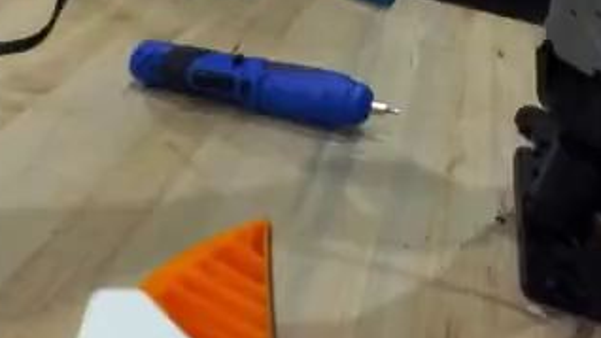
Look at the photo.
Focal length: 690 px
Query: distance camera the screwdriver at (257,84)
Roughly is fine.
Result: The camera is 0.56 meters from the screwdriver at (257,84).
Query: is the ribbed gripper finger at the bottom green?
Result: No, it's orange.
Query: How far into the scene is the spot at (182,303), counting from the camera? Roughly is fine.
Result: It's about 0.13 meters away.
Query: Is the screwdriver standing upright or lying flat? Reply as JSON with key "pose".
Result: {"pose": "lying flat"}
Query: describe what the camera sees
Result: A blue powered screwdriver lies on a light wooden tabletop, with an orange and white gripper finger at the bottom and a dark object at the right edge.
